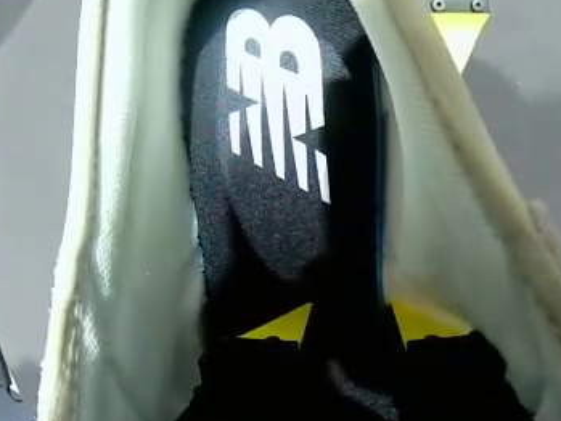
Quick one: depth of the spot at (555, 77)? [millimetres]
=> 102 millimetres
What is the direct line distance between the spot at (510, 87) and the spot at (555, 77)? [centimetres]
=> 2.4 centimetres
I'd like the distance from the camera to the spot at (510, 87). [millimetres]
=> 109 millimetres
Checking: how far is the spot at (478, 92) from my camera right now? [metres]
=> 0.114 metres
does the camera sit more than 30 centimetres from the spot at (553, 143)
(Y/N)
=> N
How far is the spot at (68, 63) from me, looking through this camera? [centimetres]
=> 17.7 centimetres
